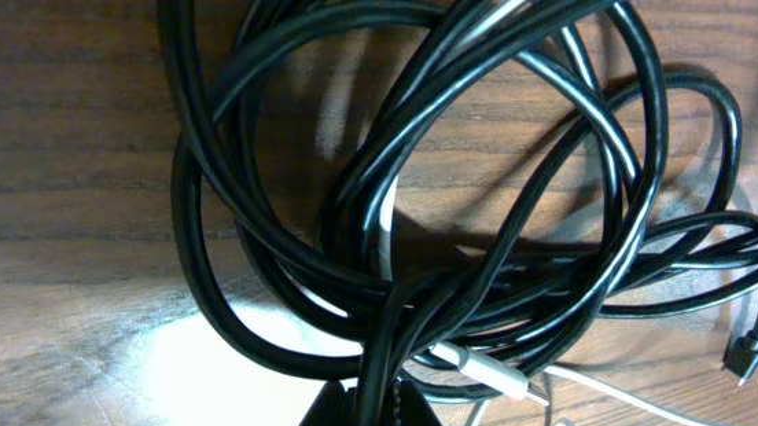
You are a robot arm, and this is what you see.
Projected onto the approach axis, the distance from the fingertips to the small black plug comes to 86mm.
Measured sideways from the fingers, the position of the small black plug is 169mm right.
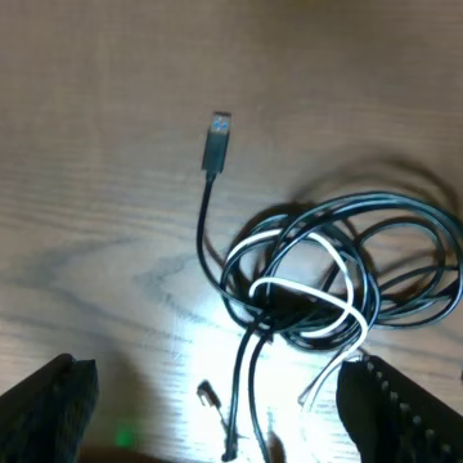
Projected onto the approach axis, the distance from the fingertips to the black USB plug at (220, 124) comes to 225mm.
